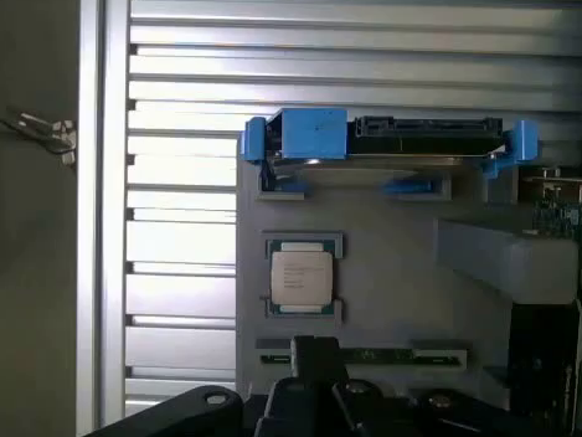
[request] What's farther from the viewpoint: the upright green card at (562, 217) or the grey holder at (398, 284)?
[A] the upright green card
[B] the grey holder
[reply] B
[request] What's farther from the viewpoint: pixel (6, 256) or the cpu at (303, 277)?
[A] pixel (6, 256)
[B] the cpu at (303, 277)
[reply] A
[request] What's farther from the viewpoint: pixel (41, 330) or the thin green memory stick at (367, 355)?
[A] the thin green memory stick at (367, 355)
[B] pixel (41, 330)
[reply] B
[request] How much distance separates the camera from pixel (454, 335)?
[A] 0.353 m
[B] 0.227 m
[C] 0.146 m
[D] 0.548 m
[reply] A
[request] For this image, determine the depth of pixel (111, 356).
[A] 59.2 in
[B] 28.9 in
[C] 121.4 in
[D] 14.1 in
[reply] D
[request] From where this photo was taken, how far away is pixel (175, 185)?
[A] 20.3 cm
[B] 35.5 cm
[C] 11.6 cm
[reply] B
